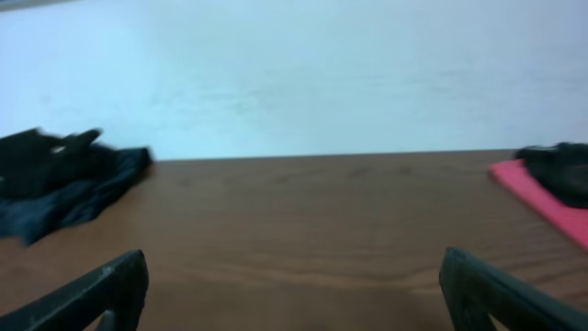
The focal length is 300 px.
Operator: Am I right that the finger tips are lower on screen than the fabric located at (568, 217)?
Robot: yes
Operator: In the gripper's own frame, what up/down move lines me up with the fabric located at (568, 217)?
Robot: 134 millimetres down
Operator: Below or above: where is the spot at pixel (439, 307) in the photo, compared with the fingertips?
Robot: below
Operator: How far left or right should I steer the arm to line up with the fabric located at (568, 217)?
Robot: 331 millimetres right
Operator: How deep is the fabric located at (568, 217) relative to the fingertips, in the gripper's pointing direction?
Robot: 227 millimetres
